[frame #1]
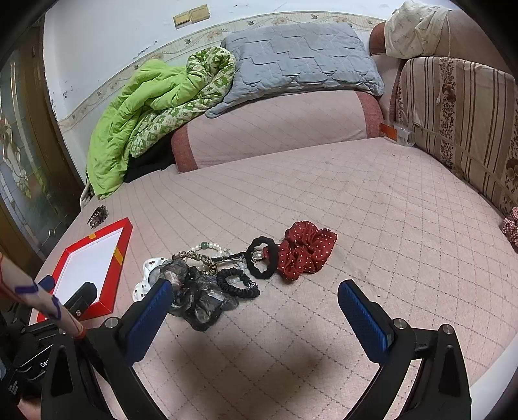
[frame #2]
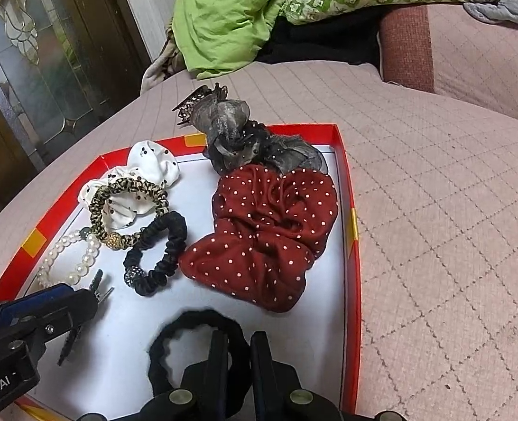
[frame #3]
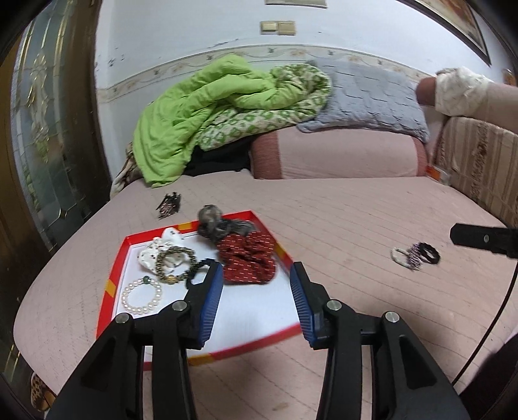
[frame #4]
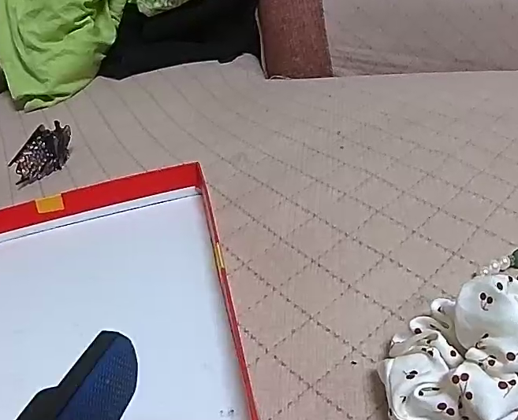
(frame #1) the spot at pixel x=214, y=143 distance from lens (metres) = 0.64
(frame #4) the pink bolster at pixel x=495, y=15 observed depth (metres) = 0.57
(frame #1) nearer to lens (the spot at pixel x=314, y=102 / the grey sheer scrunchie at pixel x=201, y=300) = grey sheer scrunchie at pixel x=201, y=300
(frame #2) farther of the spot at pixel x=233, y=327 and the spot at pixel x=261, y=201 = spot at pixel x=261, y=201
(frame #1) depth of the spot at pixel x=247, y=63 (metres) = 0.52
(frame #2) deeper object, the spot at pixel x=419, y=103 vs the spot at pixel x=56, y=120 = spot at pixel x=56, y=120
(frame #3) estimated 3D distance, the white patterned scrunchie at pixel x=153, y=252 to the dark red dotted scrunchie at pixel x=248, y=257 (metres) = 0.15
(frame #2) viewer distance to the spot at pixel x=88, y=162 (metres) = 0.40
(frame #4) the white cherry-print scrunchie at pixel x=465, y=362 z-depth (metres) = 0.18
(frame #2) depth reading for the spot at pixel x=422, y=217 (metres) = 0.19
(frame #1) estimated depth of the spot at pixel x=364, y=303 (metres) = 0.08
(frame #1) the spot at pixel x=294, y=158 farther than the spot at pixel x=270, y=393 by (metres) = 0.40
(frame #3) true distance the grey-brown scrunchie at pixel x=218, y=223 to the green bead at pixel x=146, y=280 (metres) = 0.14
